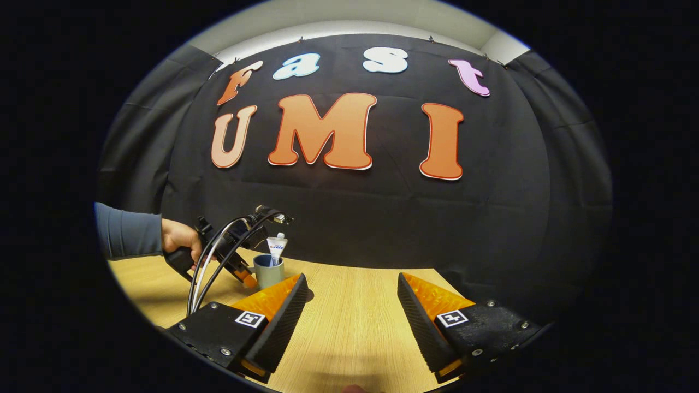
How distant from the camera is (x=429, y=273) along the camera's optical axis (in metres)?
0.54

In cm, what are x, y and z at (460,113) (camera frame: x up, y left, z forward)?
(35.3, -38.2, 45.0)

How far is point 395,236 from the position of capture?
0.56m

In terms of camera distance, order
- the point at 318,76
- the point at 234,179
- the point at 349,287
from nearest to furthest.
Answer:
the point at 349,287 → the point at 318,76 → the point at 234,179

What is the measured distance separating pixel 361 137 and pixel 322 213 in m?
0.31

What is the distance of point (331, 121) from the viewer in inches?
20.04

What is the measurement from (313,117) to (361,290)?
0.64m

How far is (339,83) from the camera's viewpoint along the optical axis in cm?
49.4

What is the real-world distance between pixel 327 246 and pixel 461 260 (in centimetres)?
51.1

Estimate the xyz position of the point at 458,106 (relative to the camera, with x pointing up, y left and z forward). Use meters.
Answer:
(0.392, -0.387, 0.446)

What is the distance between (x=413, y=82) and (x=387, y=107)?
0.18 m

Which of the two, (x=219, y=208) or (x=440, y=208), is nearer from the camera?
(x=440, y=208)

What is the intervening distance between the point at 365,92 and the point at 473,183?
1.673 feet

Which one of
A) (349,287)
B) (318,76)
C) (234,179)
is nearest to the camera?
(349,287)

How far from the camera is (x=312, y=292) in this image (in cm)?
40.7

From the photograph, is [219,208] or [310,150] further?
[219,208]

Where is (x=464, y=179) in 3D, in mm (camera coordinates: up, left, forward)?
(84, -375, 489)

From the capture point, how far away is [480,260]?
517 mm

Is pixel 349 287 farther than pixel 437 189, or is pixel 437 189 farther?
pixel 437 189

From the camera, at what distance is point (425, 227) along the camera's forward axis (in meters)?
0.54

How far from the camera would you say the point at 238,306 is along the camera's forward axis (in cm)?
7.6

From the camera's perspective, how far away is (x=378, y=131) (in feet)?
1.64

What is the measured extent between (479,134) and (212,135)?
116.7 cm
